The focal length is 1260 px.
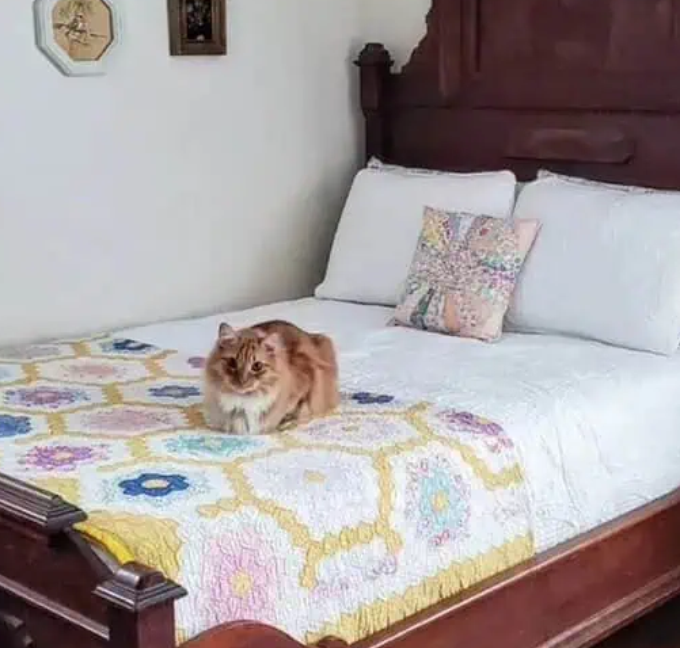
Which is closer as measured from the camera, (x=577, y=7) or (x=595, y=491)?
(x=595, y=491)

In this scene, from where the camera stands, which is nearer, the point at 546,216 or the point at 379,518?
the point at 379,518

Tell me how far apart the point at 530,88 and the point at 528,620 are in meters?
1.57

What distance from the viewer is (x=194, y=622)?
72.5 inches

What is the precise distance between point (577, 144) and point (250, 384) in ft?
4.70

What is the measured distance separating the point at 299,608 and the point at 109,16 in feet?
5.89

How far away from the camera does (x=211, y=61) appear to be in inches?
135

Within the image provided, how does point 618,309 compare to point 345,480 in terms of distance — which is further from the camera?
point 618,309

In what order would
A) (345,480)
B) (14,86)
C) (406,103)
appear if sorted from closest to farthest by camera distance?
(345,480) → (14,86) → (406,103)

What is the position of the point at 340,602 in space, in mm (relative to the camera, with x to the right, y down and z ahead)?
(1, 439, 2032)

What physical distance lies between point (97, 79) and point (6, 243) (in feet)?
1.57

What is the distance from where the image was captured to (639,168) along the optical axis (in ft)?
10.5

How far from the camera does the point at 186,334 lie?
317 cm

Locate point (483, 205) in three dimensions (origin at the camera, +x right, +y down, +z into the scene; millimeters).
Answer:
(373, -308, 3250)

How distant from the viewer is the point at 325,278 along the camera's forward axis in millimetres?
3644

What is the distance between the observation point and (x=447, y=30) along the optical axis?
139 inches

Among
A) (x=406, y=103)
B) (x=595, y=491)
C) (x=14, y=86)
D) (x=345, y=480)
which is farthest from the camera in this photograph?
(x=406, y=103)

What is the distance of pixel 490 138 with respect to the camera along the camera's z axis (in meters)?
3.49

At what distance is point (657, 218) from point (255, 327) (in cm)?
107

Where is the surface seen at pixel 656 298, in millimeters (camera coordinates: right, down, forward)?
(714, -56, 2823)

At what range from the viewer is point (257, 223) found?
3.61m

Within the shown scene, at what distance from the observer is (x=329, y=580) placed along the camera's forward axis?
2.02 meters

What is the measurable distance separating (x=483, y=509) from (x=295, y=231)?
1.61 m
